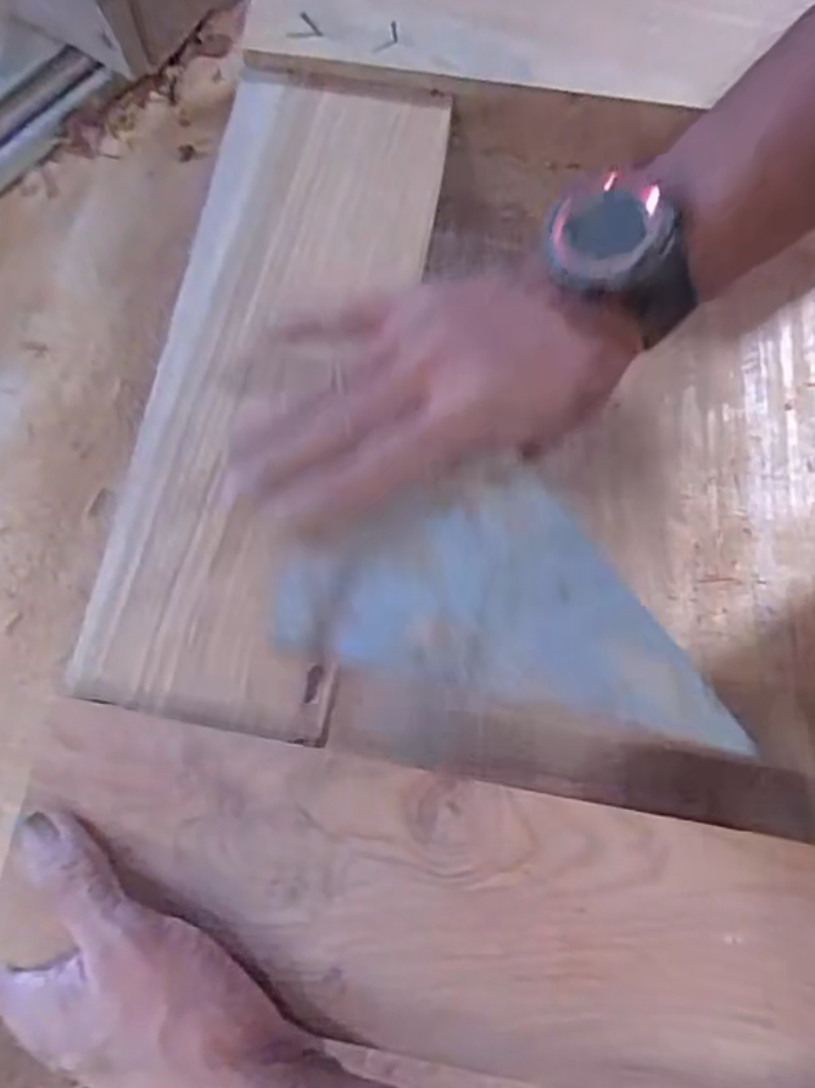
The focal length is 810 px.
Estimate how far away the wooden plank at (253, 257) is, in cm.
37.4
